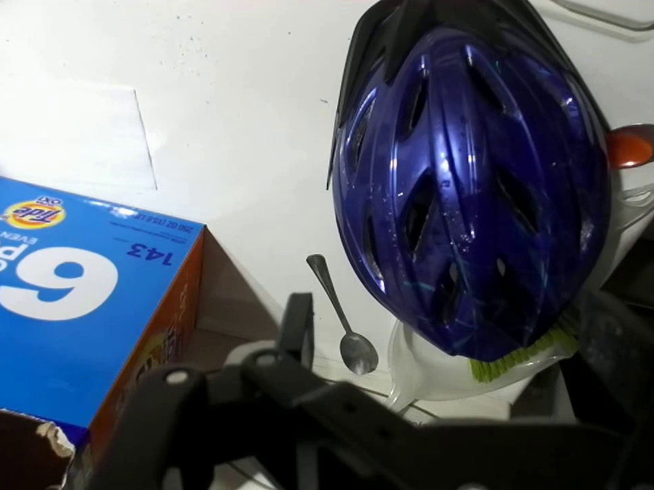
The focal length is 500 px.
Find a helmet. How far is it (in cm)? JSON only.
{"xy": [469, 175], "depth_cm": 30.2}
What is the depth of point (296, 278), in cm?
55.7
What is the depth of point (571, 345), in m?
0.464
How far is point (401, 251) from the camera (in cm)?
33.6
